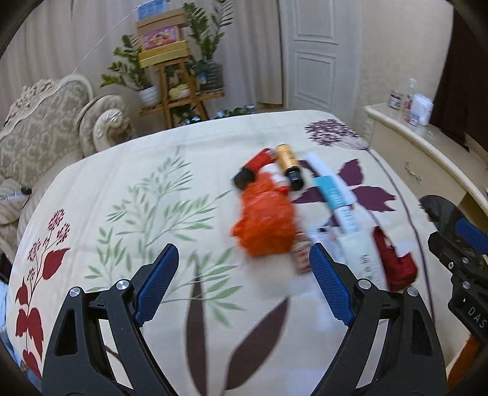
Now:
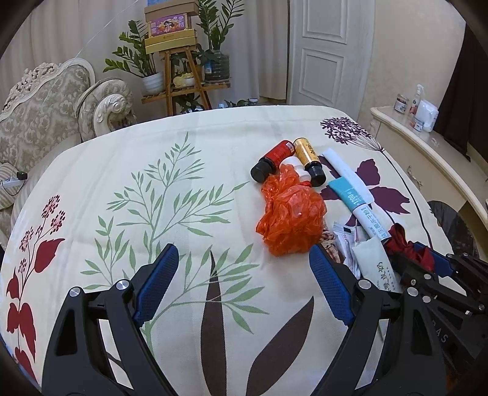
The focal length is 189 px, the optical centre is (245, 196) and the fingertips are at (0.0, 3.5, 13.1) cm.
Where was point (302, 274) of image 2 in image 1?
[276, 273]
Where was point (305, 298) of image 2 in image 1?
[279, 296]
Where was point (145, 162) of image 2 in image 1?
[140, 176]
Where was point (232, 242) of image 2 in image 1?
[214, 246]
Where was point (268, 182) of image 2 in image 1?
[246, 189]
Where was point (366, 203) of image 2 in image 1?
[347, 204]
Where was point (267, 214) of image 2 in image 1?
[243, 219]
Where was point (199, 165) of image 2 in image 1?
[188, 177]
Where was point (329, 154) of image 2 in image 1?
[310, 158]
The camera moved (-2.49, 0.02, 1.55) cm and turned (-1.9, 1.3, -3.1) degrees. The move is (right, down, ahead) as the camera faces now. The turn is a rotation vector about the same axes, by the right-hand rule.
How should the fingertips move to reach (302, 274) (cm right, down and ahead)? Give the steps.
Same point in image 1: (276, 273)
Lens distortion: too large to triangulate
Estimated depth ≈ 13.7 cm
Right of the camera ≈ 4.6 cm
Down from the camera ≈ 6.2 cm
Offset = (right, down, depth) - fingertips = (4.6, 6.2, 13.7) - (0.0, 3.5, 13.1) = (4.6, 2.7, 0.6) cm
If I closed now, would that point be between the fingertips? no
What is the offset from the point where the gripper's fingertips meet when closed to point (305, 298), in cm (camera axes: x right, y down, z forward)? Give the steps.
Same point in image 1: (279, 296)
Lens distortion: too large to triangulate
Estimated depth ≈ 12.4 cm
Right of the camera ≈ 4.6 cm
Down from the camera ≈ 7.8 cm
Offset = (right, down, depth) - fingertips = (4.6, 7.8, 12.4) - (0.0, 3.5, 13.1) = (4.6, 4.3, -0.7) cm
If I closed now, would that point be between the fingertips? no
